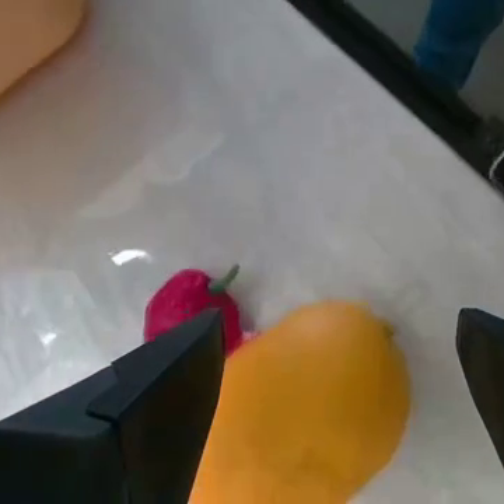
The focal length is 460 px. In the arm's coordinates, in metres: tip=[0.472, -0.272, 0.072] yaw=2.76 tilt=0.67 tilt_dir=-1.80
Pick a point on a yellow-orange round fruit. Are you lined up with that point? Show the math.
Yellow-orange round fruit: pixel (301, 406)
Going straight down, the gripper lands at: (349, 347)
Error right in the picture ≈ -0.013 m
Error up in the picture ≈ -0.017 m
Picture right, in the arm's axes = (cos(yaw), sin(yaw)) = (cos(2.76), sin(2.76)) = (-0.928, 0.372)
Picture up, in the arm's axes = (-sin(yaw), cos(yaw)) = (-0.372, -0.928)
Move = error right · picture right + error up · picture up = -0.013 · (-0.928, 0.372) + (-0.017) · (-0.372, -0.928) = (0.018, 0.011) m
New position = tip + move = (0.472, -0.272) + (0.018, 0.011) = (0.490, -0.261) m
Length of the move = √(0.018² + 0.011²) = 0.021 m
Lined up (within 0.02 m)? 0.021 ≥ 0.02, so no
